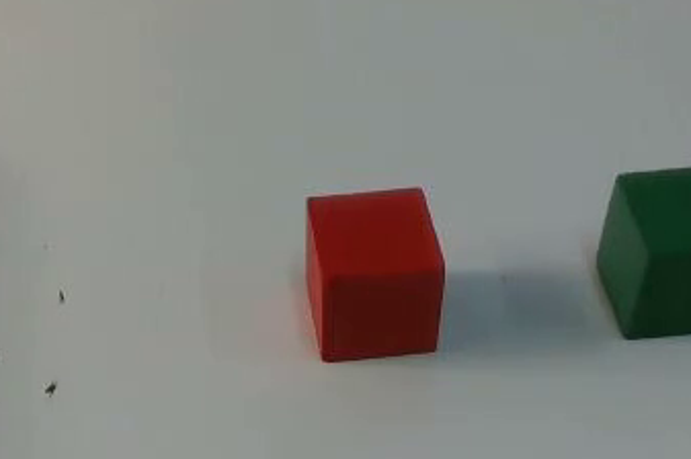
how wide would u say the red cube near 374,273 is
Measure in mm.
approximately 52 mm

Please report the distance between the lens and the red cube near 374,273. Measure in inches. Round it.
approximately 19 in

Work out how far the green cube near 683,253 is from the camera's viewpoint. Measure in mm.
approximately 472 mm

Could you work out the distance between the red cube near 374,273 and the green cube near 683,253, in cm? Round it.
approximately 12 cm

